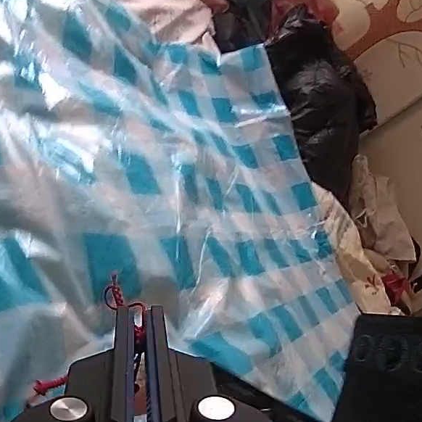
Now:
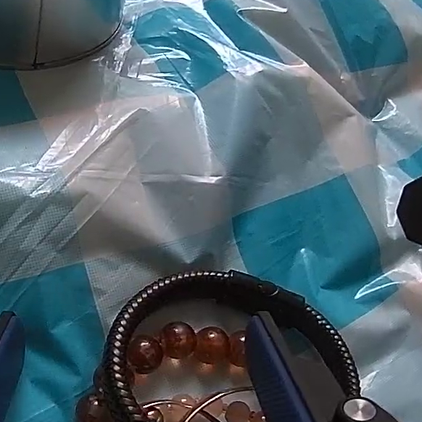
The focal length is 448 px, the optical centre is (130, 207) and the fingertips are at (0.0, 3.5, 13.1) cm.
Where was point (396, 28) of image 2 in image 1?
[136, 272]
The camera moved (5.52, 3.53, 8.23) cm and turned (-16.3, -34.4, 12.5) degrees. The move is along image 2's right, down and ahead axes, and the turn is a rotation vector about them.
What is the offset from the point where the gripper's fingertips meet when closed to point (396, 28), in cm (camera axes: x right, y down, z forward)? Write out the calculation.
Match in image 1: (136, 272)
Lens distortion: too large to triangulate
Estimated depth ≈ 21.7 cm
Right of the camera ≈ 15.8 cm
Down from the camera ≈ -10.6 cm
Offset = (right, down, depth) − fingertips = (15.8, -10.6, 21.7) − (0.0, 3.5, 13.1) = (15.8, -14.1, 8.6) cm
Between the fingers? no
